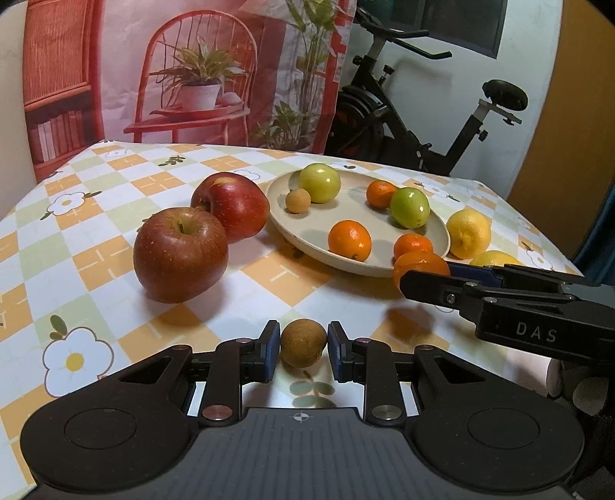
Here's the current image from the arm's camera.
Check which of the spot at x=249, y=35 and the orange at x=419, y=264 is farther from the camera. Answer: The spot at x=249, y=35.
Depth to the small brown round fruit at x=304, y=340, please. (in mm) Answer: Roughly 147mm.
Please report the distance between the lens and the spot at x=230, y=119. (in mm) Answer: Roughly 890mm.
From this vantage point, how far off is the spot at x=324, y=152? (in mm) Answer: Roughly 1474mm.
